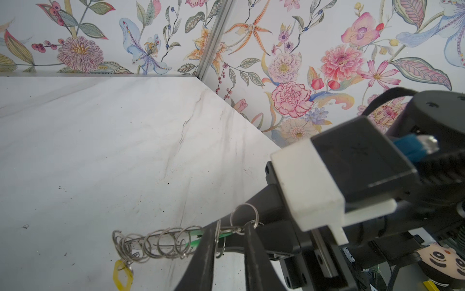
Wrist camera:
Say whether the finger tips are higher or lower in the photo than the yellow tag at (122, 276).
Higher
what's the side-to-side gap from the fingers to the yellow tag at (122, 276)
12.4 centimetres to the left
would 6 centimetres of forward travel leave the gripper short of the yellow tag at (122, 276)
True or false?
False
